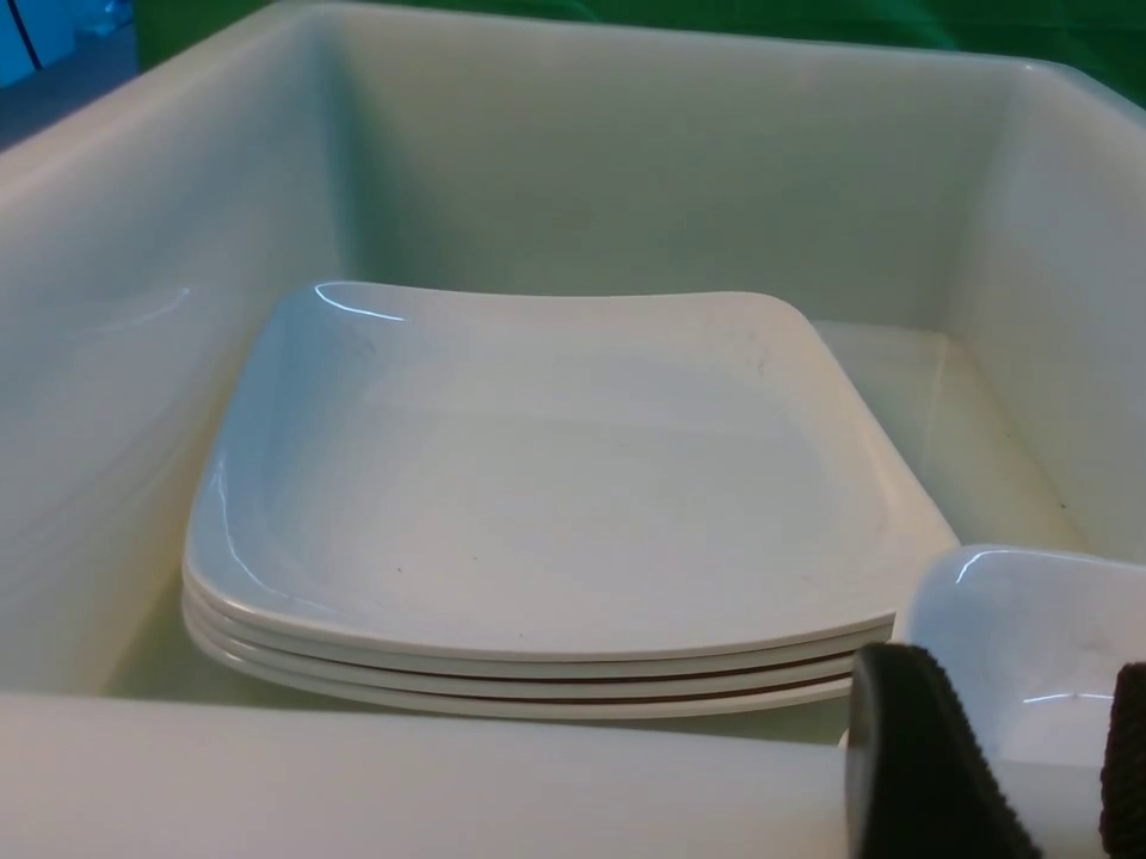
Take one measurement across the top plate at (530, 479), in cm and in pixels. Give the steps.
Actual size ~ 23.3 cm
Edge pixels: (208, 465), (918, 484)
Size in pixels = sqrt((918 - 208)**2 + (484 - 465)**2) = 710 px
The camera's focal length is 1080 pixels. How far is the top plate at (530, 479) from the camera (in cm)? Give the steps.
Distance from the camera = focal length * actual size / size in pixels = 1080 * 23.3 / 710 = 35.4 cm
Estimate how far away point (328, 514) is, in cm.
34.5
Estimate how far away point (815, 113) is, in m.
0.532
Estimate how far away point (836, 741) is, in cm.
31.6
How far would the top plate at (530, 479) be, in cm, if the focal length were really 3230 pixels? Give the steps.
Distance from the camera = focal length * actual size / size in pixels = 3230 * 23.3 / 710 = 106.0 cm
